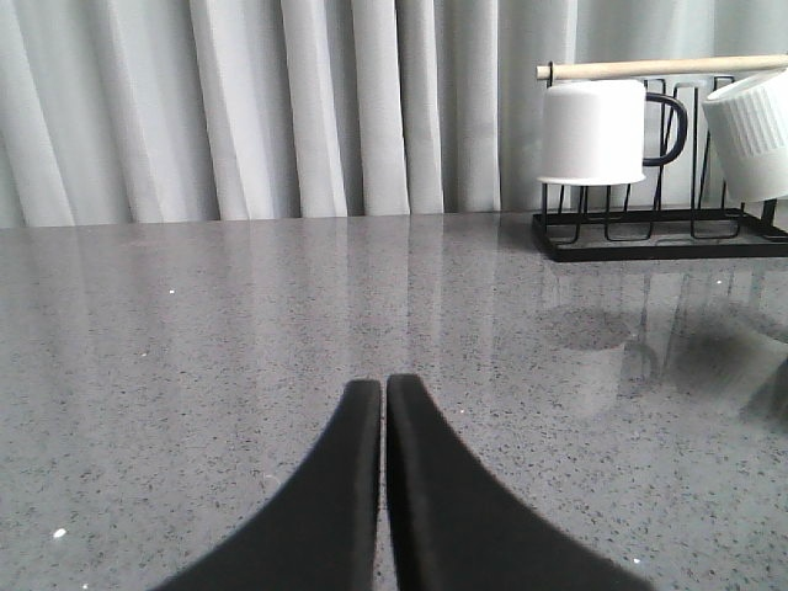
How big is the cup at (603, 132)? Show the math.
True size: about 12.3 cm
Endpoints: (543, 132), (686, 132)
Size in the image = 686 - 543 = 143 px
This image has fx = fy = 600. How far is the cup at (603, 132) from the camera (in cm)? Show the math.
Depth = focal length * true size / size in the image = 600 * 12.3 / 143 = 51.6 cm
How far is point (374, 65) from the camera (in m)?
0.727
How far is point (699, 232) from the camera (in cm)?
63.9
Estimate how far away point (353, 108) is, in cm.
76.9
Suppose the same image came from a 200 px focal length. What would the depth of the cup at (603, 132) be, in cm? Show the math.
Depth = focal length * true size / size in the image = 200 * 12.3 / 143 = 17.2 cm
